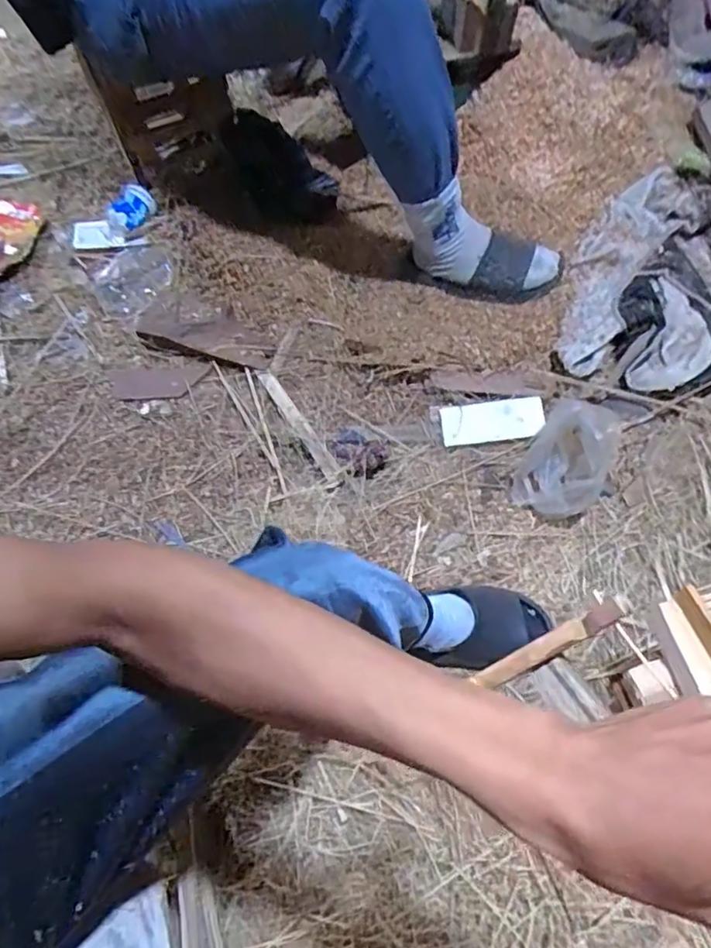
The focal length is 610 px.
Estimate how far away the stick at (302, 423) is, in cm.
98.4
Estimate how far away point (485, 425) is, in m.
0.98
